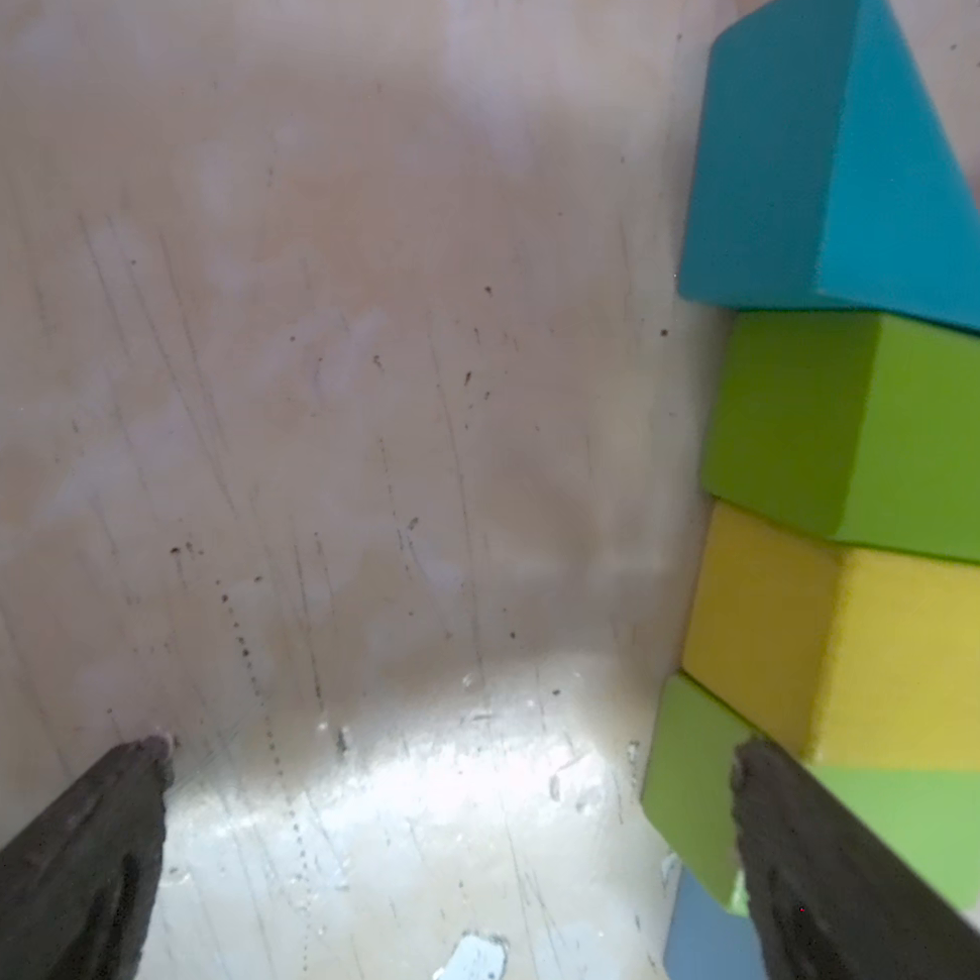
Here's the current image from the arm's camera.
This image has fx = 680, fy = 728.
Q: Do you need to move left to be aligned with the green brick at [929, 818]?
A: No
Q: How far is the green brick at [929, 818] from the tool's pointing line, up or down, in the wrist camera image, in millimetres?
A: Down 13 millimeters
